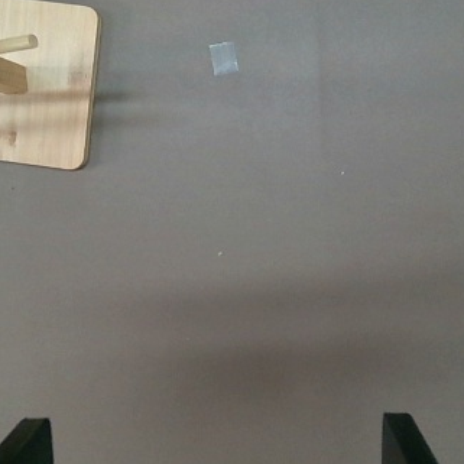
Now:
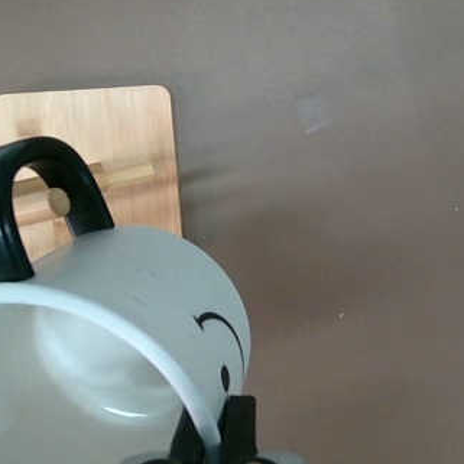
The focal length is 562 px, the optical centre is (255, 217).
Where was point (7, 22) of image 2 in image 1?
out of view
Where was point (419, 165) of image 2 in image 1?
[314, 125]
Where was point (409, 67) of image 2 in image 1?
[319, 33]
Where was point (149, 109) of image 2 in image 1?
[77, 27]
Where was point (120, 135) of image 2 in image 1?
[48, 46]
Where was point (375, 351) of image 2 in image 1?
[245, 294]
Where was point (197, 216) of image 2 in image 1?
[104, 134]
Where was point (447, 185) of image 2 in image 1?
[337, 149]
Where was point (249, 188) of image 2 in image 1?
[155, 117]
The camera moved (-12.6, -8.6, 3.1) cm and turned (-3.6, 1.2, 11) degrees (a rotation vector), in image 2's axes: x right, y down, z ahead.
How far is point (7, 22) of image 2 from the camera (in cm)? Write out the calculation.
Match in image 1: out of view, so can't triangulate
Estimated depth ≈ 49.3 cm
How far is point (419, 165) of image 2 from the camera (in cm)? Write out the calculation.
Match in image 1: (314, 125)
Lens distortion: small
Without the rotation = (314, 125) rotated by (3.6, -1.2, -11) degrees = (281, 80)
Shift in x = 281 − 419 = -138 px
Pixels from centre = 281 − 255 = 26 px
Depth = (focal length × move right − pixels from centre × move ahead) / shift = (562 × (-12.6) − 26 × 3.1) / (-138) = (-7081.2 − 80.6) / (-138) = -7161.8 / (-138) = 51.9 cm
